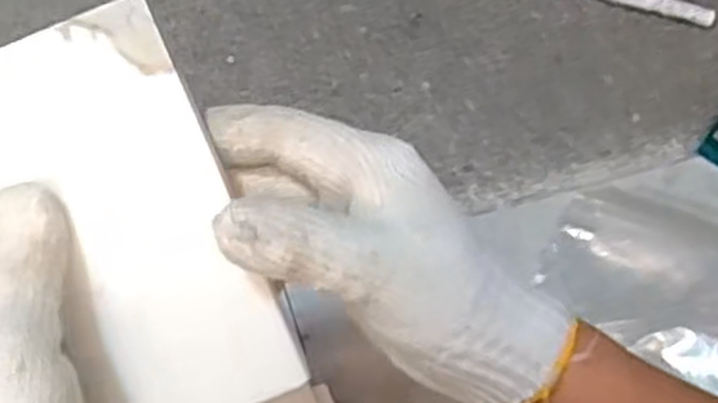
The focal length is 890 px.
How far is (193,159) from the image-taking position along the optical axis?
1.007ft

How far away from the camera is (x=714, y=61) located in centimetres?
72.5

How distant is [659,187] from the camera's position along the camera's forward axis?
25.15 inches

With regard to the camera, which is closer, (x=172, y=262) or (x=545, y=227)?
(x=172, y=262)

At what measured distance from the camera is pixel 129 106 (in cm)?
30.2

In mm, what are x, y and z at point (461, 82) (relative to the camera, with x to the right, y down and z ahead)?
(78, -93, 683)

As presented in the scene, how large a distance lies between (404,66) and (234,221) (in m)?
0.418

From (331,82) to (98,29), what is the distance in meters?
0.376

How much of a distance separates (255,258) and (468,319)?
77 millimetres

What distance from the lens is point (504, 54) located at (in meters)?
0.703

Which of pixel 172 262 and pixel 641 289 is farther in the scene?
pixel 641 289

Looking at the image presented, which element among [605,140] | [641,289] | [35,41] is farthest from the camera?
[605,140]

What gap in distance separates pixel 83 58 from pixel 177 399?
125mm

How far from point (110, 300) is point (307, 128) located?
92 millimetres

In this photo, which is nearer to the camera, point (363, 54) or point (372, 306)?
point (372, 306)

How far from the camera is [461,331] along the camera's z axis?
12.35 inches

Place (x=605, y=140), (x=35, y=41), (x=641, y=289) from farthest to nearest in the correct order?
(x=605, y=140)
(x=641, y=289)
(x=35, y=41)

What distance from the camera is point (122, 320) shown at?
0.320m

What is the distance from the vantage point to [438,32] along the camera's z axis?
0.704 m

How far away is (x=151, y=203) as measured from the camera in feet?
1.016

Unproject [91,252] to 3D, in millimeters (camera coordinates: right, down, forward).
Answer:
(-94, 17, 315)

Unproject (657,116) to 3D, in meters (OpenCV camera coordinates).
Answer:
(0.230, -0.067, 0.696)

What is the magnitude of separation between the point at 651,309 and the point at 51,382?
0.395 meters
